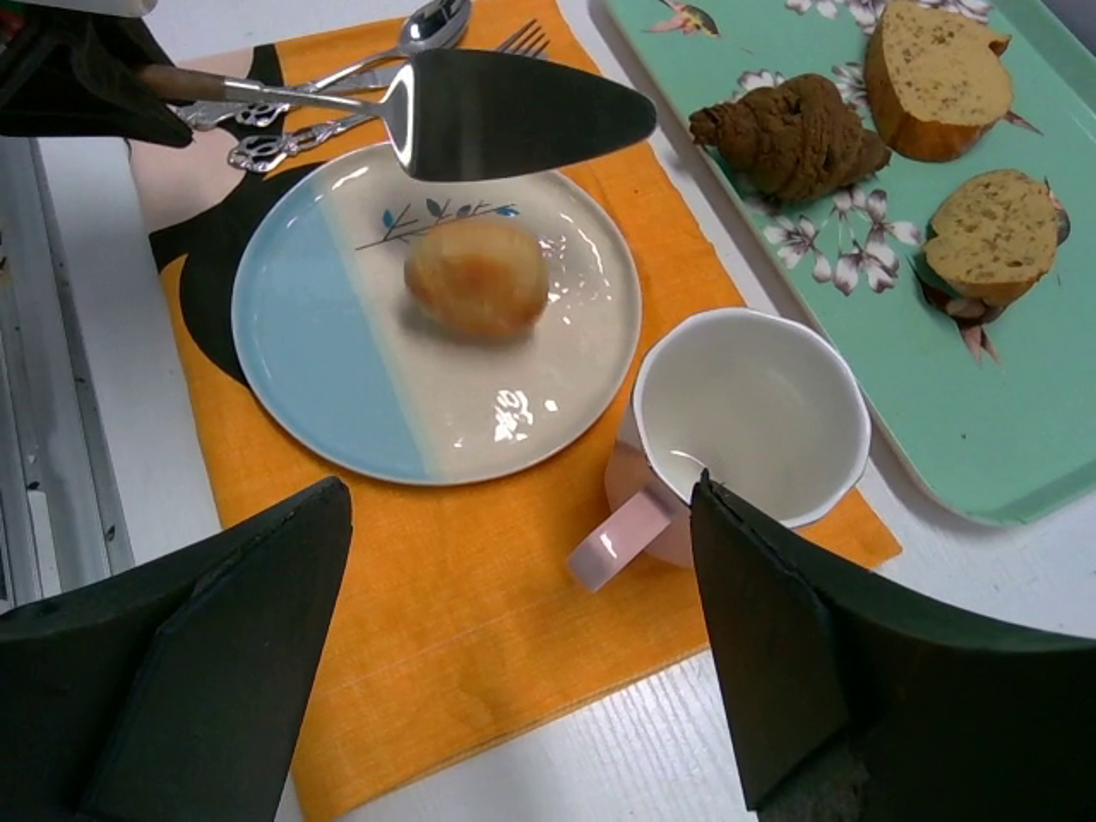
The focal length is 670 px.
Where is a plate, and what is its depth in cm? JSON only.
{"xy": [326, 341], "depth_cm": 33.9}
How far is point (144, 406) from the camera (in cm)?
32.5
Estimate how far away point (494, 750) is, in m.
0.281
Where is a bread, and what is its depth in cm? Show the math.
Pixel: (476, 274)
Opposite edges: (405, 279), (548, 279)
Size in the image = 548 − 405 = 143 px
Real size ≈ 7.0 cm
Depth = focal length × real size ÷ size in the image = 670 × 7.0 ÷ 143 = 32.8 cm
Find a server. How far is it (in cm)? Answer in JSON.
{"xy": [514, 110], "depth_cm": 28.3}
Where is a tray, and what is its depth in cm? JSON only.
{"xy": [934, 403], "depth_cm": 36.4}
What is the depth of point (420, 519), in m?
0.311
